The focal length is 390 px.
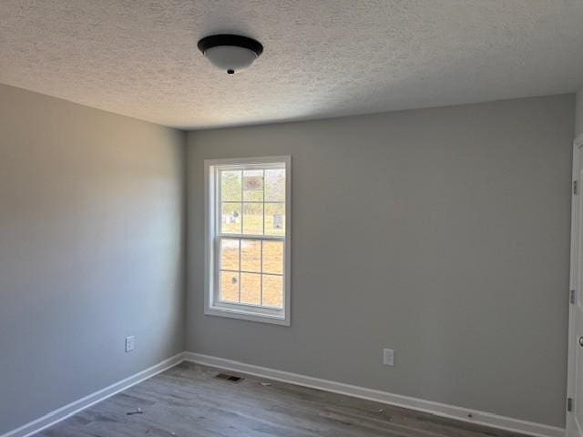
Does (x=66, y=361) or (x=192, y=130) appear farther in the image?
(x=192, y=130)

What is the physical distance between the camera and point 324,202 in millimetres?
3590

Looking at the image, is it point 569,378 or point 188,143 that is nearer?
point 569,378

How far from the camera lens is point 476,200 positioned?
303cm

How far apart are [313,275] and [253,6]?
2.50m

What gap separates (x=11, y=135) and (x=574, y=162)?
386 cm

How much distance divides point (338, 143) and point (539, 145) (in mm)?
1543

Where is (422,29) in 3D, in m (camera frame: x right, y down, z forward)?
(0.59, -0.86, 1.78)

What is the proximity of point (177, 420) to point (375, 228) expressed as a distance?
2210mm

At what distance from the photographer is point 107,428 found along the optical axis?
291 cm

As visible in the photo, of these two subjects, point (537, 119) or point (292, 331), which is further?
point (292, 331)

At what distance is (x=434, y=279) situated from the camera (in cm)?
317

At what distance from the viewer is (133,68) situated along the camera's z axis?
2305 millimetres

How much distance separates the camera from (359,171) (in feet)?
11.3

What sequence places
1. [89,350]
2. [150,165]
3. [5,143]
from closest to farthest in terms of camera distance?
[5,143] < [89,350] < [150,165]

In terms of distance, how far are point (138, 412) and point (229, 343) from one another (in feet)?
3.65

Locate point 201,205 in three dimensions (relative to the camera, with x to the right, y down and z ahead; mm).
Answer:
(-961, -142, 4215)

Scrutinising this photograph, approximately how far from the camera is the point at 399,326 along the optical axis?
3.30 m

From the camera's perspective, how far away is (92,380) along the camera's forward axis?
329cm

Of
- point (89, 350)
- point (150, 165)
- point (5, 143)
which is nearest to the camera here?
point (5, 143)

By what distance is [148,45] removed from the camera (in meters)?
1.97

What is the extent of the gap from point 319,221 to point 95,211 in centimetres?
193

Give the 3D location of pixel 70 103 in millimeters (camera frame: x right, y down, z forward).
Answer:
(-1730, -902, 3080)
